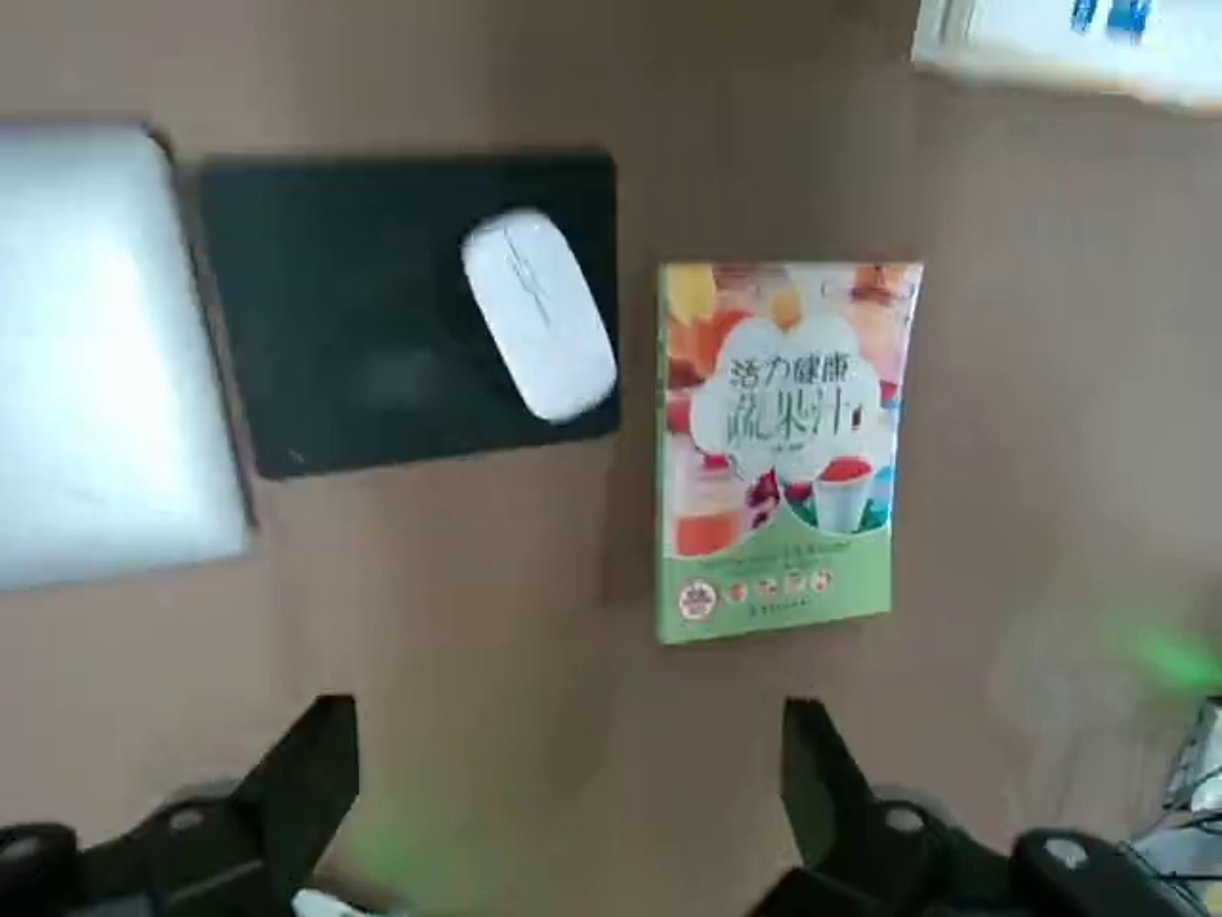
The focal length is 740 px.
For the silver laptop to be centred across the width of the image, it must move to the right.
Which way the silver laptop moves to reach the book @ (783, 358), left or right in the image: right.
